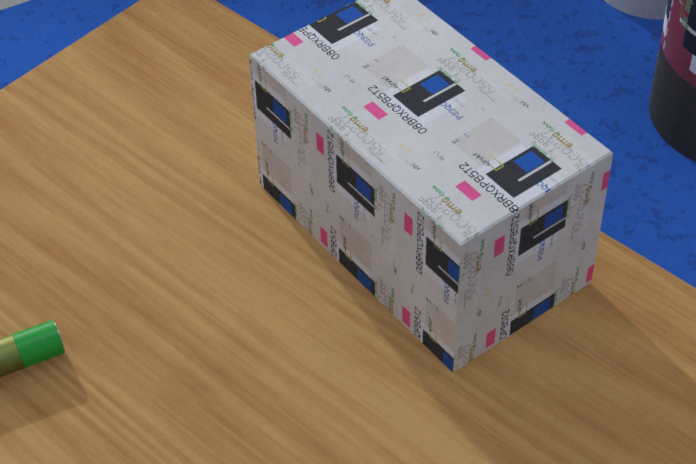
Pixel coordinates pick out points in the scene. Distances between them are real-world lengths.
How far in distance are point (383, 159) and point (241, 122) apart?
0.463 ft

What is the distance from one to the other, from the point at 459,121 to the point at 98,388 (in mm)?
174

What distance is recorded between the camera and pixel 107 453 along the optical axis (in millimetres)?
544

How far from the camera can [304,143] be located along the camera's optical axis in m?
0.577

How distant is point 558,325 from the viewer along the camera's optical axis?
1.908ft

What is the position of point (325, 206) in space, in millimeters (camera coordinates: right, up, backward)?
(-9, 10, -589)

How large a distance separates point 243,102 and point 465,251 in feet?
0.636

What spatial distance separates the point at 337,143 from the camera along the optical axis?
552 mm

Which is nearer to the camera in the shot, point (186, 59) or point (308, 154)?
point (308, 154)

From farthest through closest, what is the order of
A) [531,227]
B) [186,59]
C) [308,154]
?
[186,59] > [308,154] > [531,227]

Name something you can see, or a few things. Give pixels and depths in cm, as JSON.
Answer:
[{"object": "box", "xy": [428, 172], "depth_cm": 53.3}]

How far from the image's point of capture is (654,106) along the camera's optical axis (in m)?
0.654

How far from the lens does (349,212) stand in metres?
0.574

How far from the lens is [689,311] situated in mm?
585

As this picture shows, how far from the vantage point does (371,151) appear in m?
0.541

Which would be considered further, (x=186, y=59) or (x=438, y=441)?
(x=186, y=59)

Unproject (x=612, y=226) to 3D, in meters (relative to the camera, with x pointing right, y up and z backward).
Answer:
(0.113, 0.002, -0.617)

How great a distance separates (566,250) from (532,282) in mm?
18
